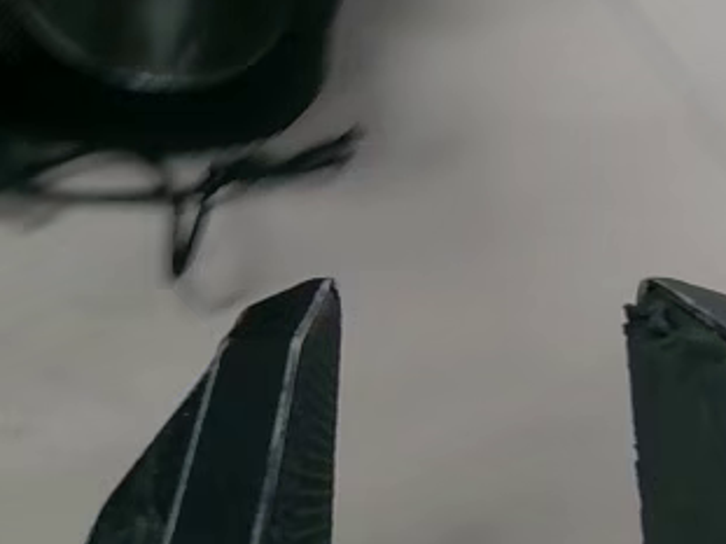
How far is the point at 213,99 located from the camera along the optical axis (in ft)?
0.641

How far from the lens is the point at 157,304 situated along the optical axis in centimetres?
19.0

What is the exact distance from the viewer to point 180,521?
6.3 cm

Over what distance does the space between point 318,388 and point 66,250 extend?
0.122 m

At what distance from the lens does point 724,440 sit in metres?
0.072

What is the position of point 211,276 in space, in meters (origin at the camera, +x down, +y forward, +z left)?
(0.001, 0.195, 0.031)

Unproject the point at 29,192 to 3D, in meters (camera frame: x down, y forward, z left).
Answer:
(-0.017, 0.197, 0.070)

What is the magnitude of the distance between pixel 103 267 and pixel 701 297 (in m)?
0.136

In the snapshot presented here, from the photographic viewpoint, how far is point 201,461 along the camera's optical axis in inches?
2.66

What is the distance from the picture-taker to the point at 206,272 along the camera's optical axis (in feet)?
0.640

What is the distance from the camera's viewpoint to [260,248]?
0.655 ft

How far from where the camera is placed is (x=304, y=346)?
0.263 ft

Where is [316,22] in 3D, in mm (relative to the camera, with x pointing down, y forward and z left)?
(-52, 190, 10)

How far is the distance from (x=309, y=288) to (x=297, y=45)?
0.110m

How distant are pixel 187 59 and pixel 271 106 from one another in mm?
21

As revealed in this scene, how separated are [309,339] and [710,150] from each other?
189mm

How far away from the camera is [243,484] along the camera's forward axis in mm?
65
